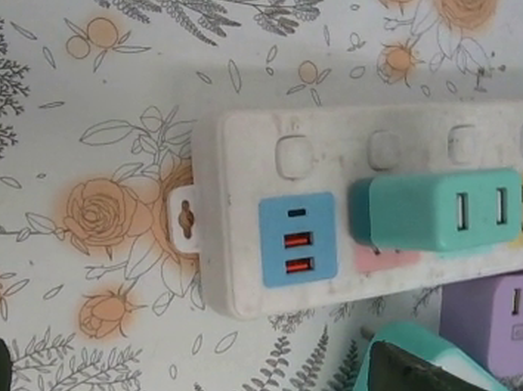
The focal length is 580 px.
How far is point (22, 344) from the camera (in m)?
0.220
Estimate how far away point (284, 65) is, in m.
0.244
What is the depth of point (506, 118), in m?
0.252
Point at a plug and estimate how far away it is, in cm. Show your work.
Pixel: (448, 211)
Endpoints: (433, 174), (437, 250)
Size in the image = √((437 − 433)² + (250 − 174)²) = 76 px
Actual size ≈ 2.5 cm
Depth = focal length × actual size / size in the image = 580 × 2.5 / 76 = 19.1 cm
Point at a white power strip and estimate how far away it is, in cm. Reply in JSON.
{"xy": [254, 155], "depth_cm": 21.1}
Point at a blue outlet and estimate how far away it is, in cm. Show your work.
Pixel: (297, 225)
Endpoints: (295, 194), (301, 283)
Size in the image = √((301 − 295)² + (283 − 194)²) = 89 px
Actual size ≈ 3.4 cm
Depth = focal length × actual size / size in the image = 580 × 3.4 / 89 = 22.2 cm
